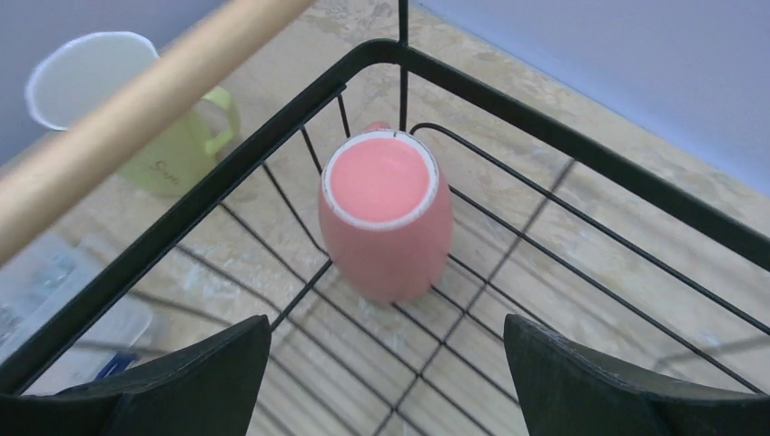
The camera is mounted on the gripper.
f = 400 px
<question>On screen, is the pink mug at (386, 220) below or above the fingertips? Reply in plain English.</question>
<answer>The pink mug at (386, 220) appears above the fingertips in the image.</answer>
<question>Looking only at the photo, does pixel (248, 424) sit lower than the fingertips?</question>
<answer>Yes.</answer>
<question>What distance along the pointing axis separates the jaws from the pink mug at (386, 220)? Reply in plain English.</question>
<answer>Looks like 0.054 m.</answer>
